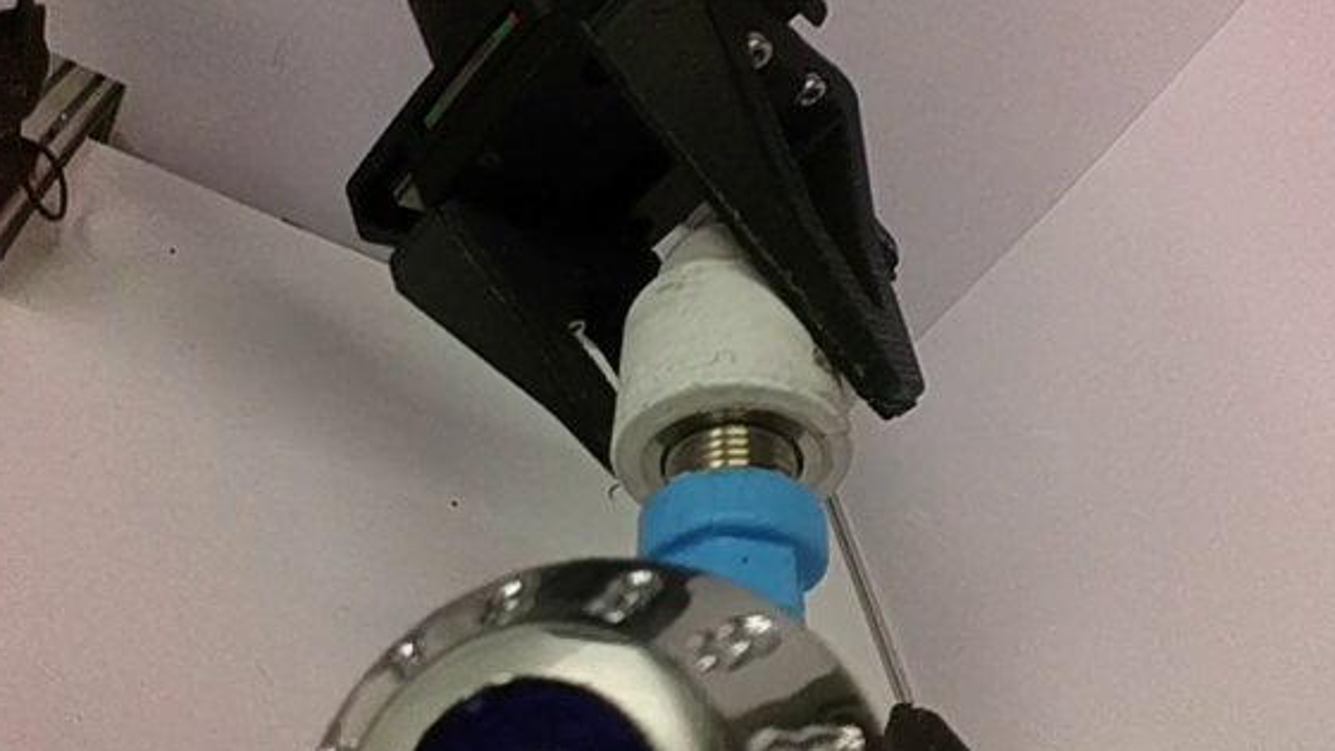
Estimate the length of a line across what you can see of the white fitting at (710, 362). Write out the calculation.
Physical size ~ 3.1 cm
Edges: (623, 362), (826, 362)
Size in the image = 826 - 623 = 203 px
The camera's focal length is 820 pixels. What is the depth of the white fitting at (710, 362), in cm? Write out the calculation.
Depth = focal length * physical size / size in the image = 820 * 3.1 / 203 = 12.5 cm
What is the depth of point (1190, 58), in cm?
66.5
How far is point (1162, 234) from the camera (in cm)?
64.3
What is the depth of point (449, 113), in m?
0.14
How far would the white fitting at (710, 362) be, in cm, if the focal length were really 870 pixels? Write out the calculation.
Depth = focal length * physical size / size in the image = 870 * 3.1 / 203 = 13.3 cm
